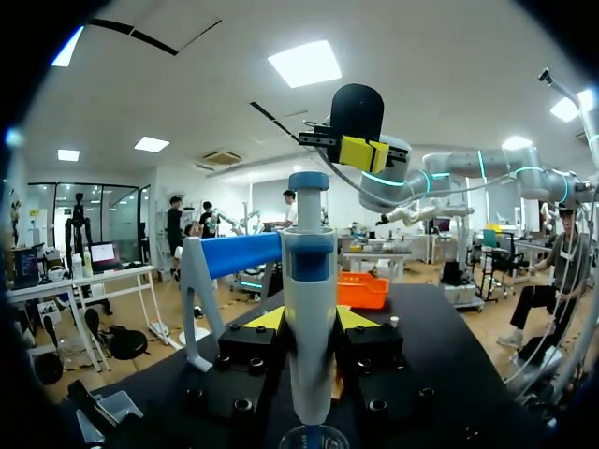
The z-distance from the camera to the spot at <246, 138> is 318 cm.
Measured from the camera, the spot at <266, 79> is 163 cm away.
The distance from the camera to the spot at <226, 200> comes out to 576 cm.
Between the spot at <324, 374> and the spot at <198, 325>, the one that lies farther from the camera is the spot at <198, 325>.
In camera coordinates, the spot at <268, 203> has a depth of 599 cm.
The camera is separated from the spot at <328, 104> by 223 cm.
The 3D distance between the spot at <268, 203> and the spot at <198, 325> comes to 464 cm.
